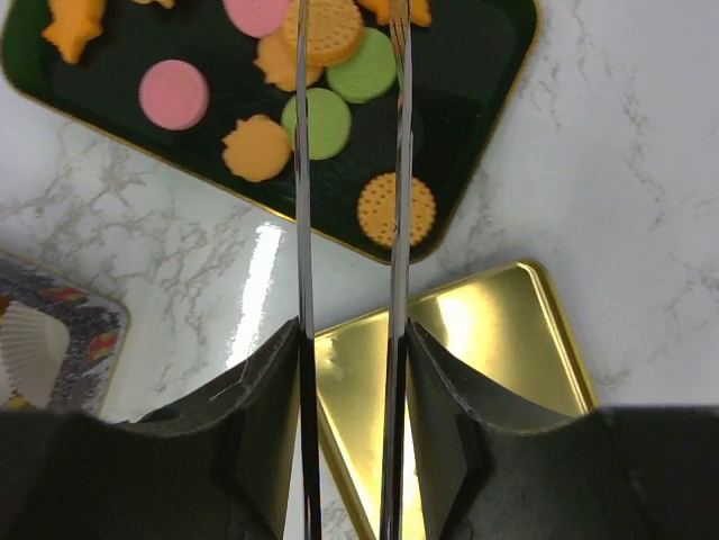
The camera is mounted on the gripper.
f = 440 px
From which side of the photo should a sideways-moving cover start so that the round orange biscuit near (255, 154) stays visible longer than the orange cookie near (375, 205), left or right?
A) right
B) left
A)

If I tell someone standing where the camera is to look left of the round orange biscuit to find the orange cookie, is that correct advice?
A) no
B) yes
A)

